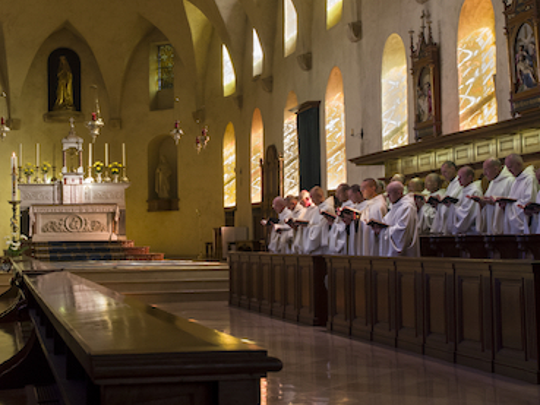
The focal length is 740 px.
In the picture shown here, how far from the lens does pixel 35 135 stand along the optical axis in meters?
24.7

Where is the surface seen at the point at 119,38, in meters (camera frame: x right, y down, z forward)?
(-5.14, -5.60, 24.70)

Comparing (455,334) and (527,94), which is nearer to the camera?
(455,334)

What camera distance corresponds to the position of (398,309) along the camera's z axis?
24.2 feet

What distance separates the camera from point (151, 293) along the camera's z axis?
1287cm

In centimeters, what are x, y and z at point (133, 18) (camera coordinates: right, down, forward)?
(-457, -621, 2439)

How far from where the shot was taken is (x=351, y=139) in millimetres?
15202

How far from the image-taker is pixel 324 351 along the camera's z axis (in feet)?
23.1

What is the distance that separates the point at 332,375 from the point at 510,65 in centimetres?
637

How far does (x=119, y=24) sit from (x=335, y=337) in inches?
739

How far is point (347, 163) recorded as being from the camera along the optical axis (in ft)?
50.7

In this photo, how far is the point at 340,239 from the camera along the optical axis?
9.97m

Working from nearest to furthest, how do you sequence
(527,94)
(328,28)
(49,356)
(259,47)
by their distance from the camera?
1. (49,356)
2. (527,94)
3. (328,28)
4. (259,47)

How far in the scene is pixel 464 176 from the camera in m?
9.28

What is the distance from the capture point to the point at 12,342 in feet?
20.1

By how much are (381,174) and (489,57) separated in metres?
3.15

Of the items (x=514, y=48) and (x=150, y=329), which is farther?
(x=514, y=48)

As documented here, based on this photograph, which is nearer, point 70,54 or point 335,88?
point 335,88

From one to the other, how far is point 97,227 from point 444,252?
1197cm

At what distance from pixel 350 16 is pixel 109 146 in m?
12.6

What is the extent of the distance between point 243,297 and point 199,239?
1174cm

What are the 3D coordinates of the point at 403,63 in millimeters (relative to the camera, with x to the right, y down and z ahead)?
(2487, -2614, 14098)

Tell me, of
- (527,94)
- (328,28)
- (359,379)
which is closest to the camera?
(359,379)
